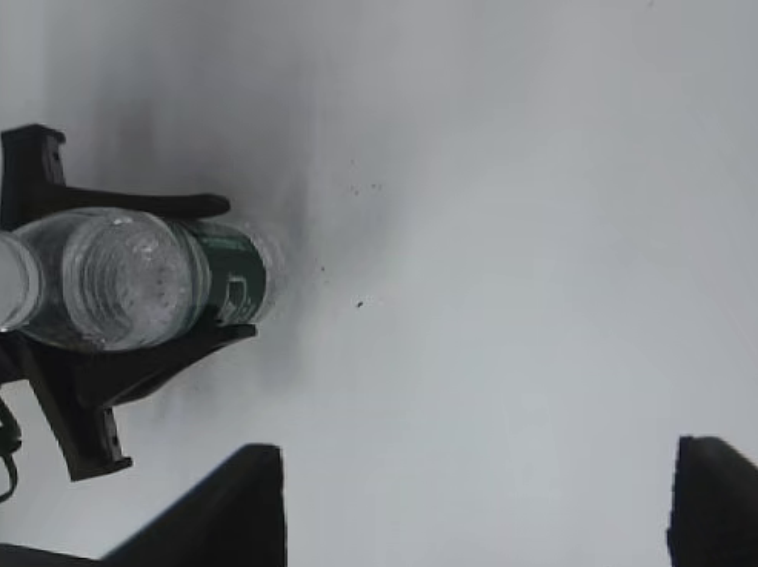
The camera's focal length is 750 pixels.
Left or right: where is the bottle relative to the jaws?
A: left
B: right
A: left
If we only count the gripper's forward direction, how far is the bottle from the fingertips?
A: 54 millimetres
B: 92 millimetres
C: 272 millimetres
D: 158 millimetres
D: 158 millimetres
